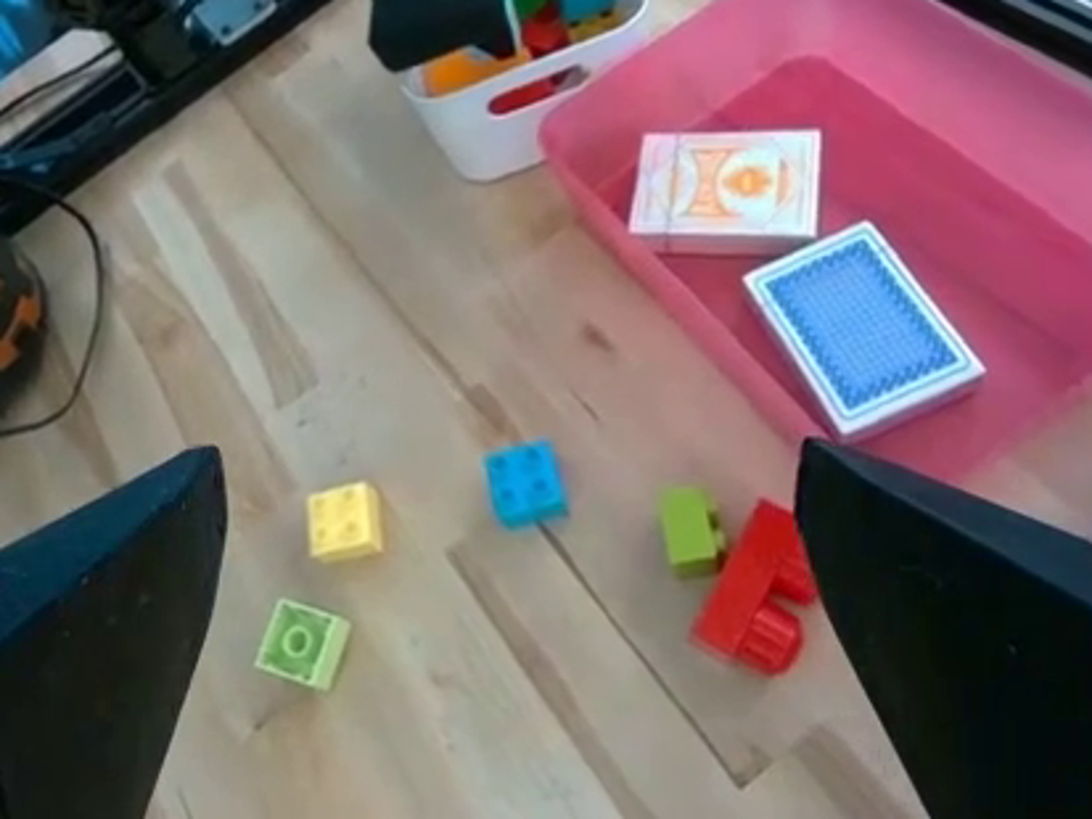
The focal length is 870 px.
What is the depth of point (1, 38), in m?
2.329
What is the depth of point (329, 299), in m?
0.517
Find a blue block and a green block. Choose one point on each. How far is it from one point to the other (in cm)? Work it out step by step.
Blue block: at (527, 495), depth: about 40.0 cm
Green block: at (300, 656), depth: about 39.5 cm
Offset across the image: about 12.8 cm
Depth offset = 40.0 - 39.5 = 0.5 cm
Straight-line distance = sqrt(offset across the image^2 + depth offset^2) = sqrt(12.8^2 + 0.5^2) = 12.8 cm
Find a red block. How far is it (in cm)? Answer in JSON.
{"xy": [746, 627], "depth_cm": 33.4}
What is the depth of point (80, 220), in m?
0.617
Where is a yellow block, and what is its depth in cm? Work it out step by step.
Location: (345, 527)
Opposite edges: (342, 488), (347, 559)
Size in pixels = sqrt((347 - 342)^2 + (559 - 488)^2) = 71 px
Actual size: about 3.4 cm
Distance = focal length * actual size / size in pixels = 870 * 3.4 / 71 = 41.7 cm
